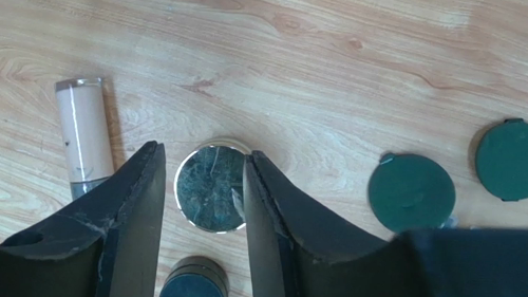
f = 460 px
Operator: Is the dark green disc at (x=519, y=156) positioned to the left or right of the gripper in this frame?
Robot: right
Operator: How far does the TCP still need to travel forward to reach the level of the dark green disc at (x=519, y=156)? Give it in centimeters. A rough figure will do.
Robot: 8
